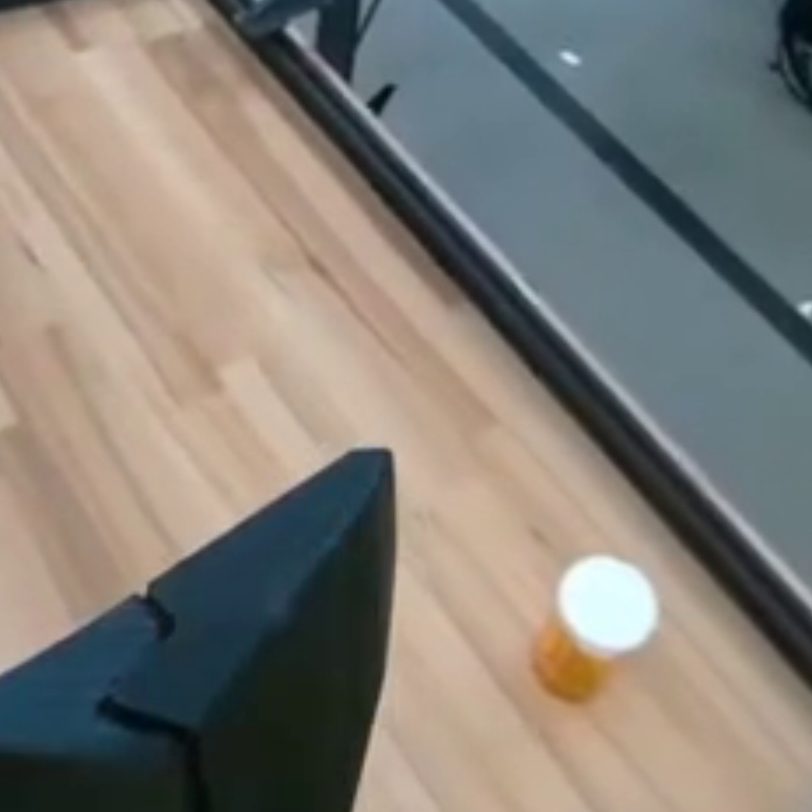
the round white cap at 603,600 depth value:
50.0 cm.
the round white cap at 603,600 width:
4.4 cm.
